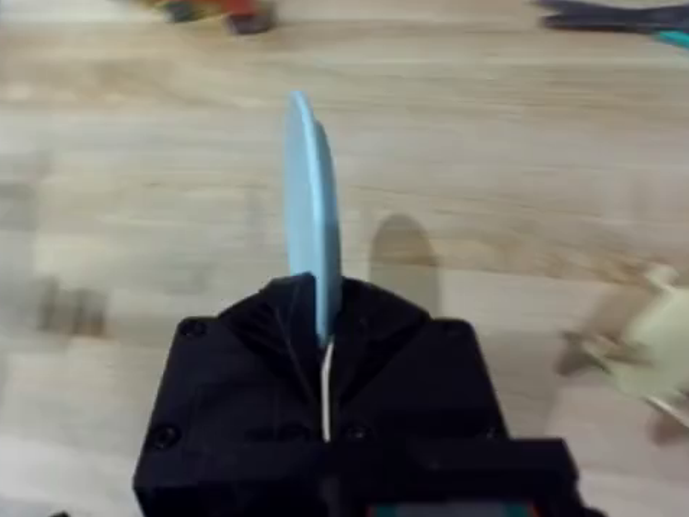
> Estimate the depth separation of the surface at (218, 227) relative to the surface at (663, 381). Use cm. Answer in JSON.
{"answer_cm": 9.0}
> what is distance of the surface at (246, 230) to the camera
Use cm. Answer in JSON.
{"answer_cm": 46.3}
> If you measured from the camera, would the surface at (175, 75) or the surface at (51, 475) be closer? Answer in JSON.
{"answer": "surface at (51, 475)"}
